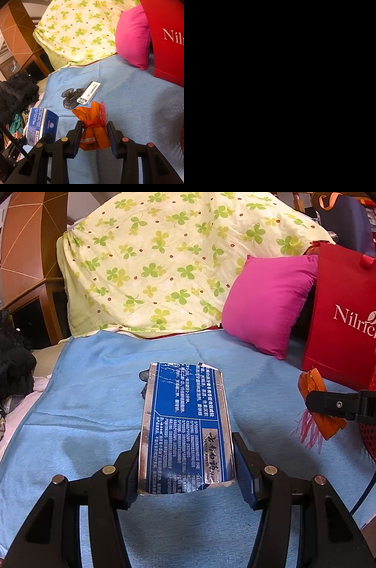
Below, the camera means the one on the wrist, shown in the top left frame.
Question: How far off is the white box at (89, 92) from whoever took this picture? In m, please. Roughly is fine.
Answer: 0.33 meters.

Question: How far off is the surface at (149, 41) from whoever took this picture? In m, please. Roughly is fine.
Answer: 0.27 meters.

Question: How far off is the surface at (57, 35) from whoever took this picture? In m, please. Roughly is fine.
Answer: 0.83 meters.

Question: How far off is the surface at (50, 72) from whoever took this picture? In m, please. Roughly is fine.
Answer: 1.06 meters.

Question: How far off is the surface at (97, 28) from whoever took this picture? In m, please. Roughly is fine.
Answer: 0.74 meters.

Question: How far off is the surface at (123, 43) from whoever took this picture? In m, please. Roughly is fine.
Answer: 0.39 meters.

